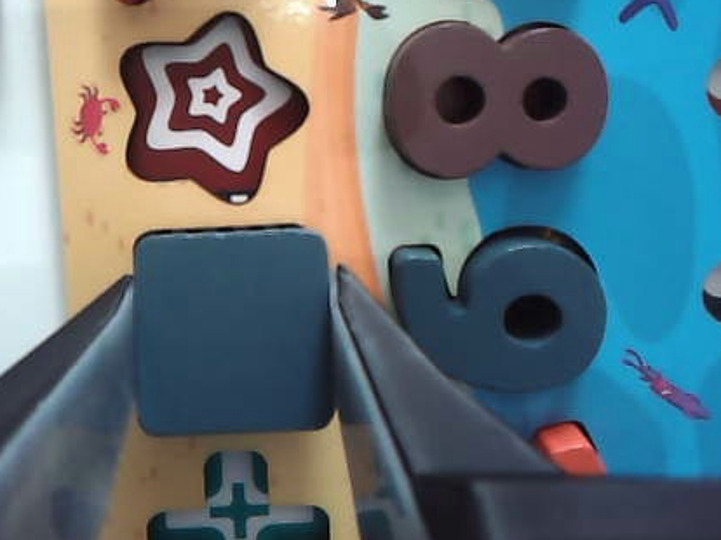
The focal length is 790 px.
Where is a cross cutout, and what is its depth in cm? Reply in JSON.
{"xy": [237, 526], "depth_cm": 15.1}
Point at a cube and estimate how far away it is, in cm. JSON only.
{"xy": [234, 326], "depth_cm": 12.0}
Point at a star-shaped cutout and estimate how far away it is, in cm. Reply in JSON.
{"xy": [213, 101], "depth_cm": 14.1}
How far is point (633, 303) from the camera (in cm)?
14.3
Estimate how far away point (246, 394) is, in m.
0.120
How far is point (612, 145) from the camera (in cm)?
13.9
